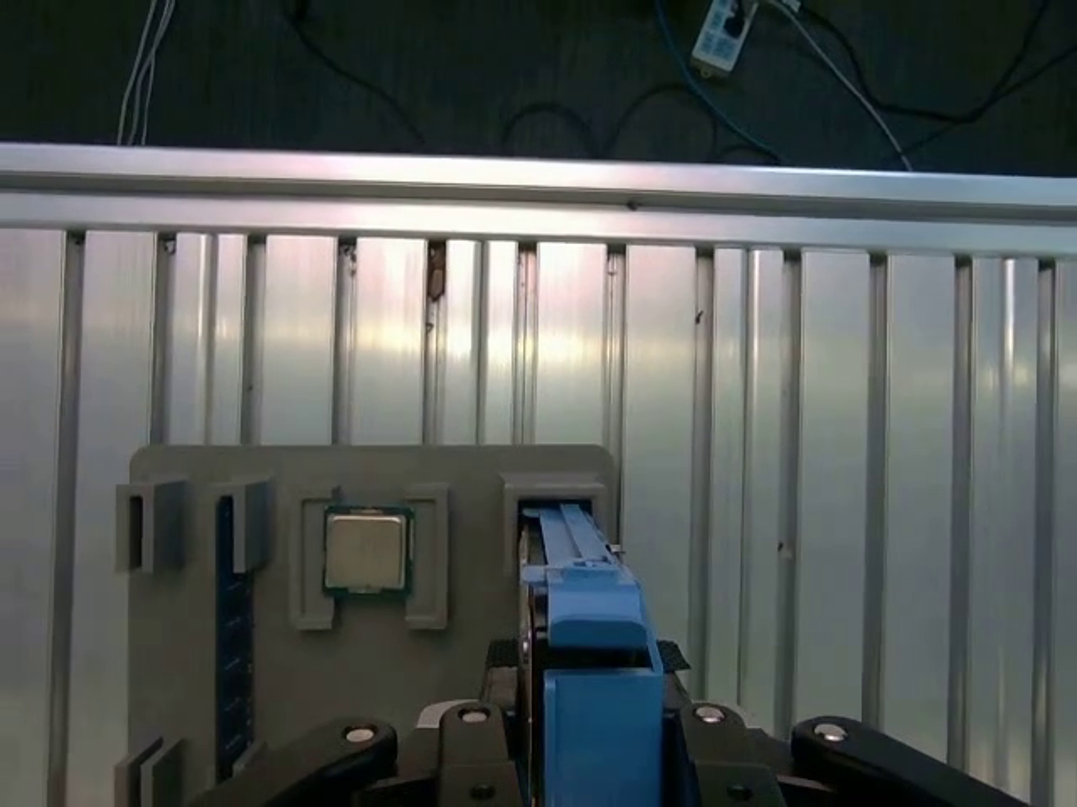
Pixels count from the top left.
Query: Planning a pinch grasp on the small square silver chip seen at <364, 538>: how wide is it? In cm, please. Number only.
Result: 3.3
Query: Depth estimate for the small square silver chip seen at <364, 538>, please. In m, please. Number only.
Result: 0.272
